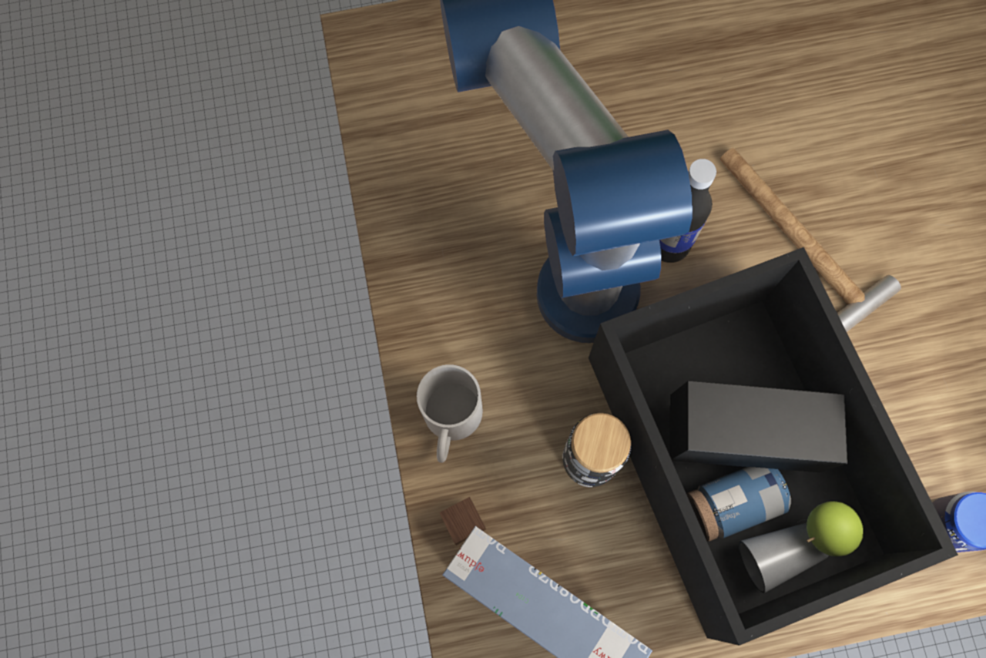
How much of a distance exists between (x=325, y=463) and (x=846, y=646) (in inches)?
45.88

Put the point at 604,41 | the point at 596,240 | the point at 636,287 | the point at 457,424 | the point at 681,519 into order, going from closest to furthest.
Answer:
1. the point at 596,240
2. the point at 681,519
3. the point at 457,424
4. the point at 636,287
5. the point at 604,41

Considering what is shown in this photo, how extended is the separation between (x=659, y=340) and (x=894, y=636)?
1134 mm

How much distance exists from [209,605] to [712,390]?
1.355 meters

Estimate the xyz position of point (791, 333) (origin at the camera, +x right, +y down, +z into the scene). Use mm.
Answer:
(383, 5, 1233)

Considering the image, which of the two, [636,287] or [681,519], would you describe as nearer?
[681,519]

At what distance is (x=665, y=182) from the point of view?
0.894 m

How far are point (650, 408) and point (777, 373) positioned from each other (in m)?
0.175

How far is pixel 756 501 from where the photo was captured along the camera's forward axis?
1154mm

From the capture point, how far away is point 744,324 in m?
1.282

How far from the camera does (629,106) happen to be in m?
1.373

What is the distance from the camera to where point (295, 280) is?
2.220 metres

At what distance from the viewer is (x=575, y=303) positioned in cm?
122.1

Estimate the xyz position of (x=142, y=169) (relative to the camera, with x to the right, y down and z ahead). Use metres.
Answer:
(-0.838, -0.383, 2.298)

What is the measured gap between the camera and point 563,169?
90.1 cm

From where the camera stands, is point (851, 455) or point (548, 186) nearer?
point (851, 455)

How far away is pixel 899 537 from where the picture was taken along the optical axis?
1139 millimetres
